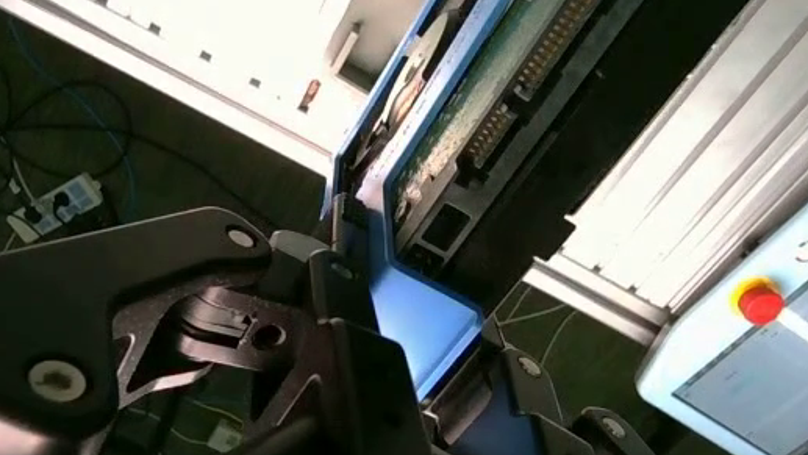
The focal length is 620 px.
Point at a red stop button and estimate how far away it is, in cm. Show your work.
Location: (761, 302)
Edge pixels: (747, 291), (774, 318)
Apparent size = √((774 − 747)² + (318 − 291)²) = 38 px
Real size ≈ 3.0 cm
Depth = focal length × real size ÷ apparent size = 620 × 3.0 ÷ 38 = 48.9 cm
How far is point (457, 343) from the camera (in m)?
0.132
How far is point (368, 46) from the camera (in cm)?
43.4
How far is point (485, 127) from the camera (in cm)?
11.9
